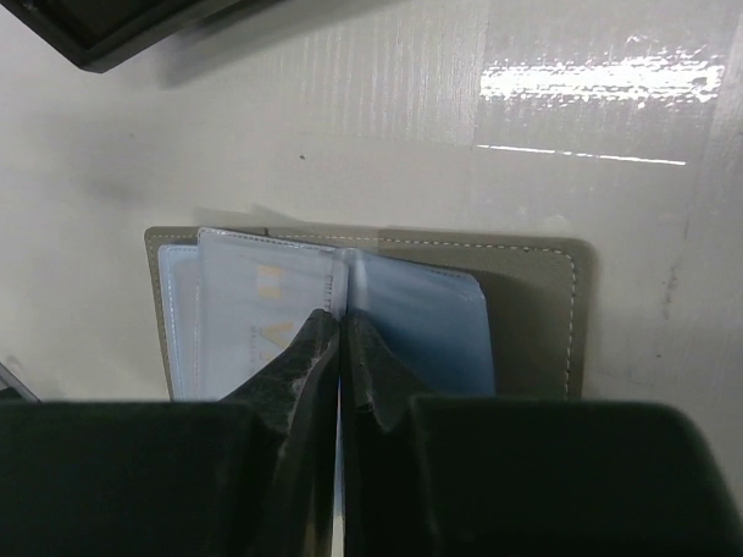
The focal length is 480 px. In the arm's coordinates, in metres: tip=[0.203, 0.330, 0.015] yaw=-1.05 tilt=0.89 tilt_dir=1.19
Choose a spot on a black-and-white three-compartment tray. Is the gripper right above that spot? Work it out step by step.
Black-and-white three-compartment tray: pixel (109, 32)
Going straight down, the gripper lands at: (355, 319)
Error right in the image ≈ -0.078 m
Error up in the image ≈ 0.092 m
Image right, in the arm's axes = (cos(yaw), sin(yaw)) = (cos(-1.05), sin(-1.05)) = (0.498, -0.867)
Image up, in the arm's axes = (-sin(yaw), cos(yaw)) = (0.867, 0.498)
Move = error right × image right + error up × image up = -0.078 × (0.498, -0.867) + 0.092 × (0.867, 0.498) = (0.041, 0.113) m
Target = tip + move = (0.203, 0.330) + (0.041, 0.113) = (0.244, 0.443) m
Distance to move = √(0.041² + 0.113²) = 0.120 m
Lined up (within 0.02 m)? 0.120 ≥ 0.02, so no
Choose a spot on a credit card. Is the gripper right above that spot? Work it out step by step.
Credit card: pixel (253, 319)
Going straight down, the gripper lands at: (355, 319)
Error right in the image ≈ -0.042 m
Error up in the image ≈ -0.007 m
Image right, in the arm's axes = (cos(yaw), sin(yaw)) = (cos(-1.05), sin(-1.05)) = (0.498, -0.867)
Image up, in the arm's axes = (-sin(yaw), cos(yaw)) = (0.867, 0.498)
Move = error right × image right + error up × image up = -0.042 × (0.498, -0.867) + (-0.007) × (0.867, 0.498) = (-0.027, 0.033) m
Target = tip + move = (0.203, 0.330) + (-0.027, 0.033) = (0.176, 0.363) m
Distance to move = √((-0.027)² + 0.033²) = 0.043 m
Lined up (within 0.02 m)? 0.043 ≥ 0.02, so no
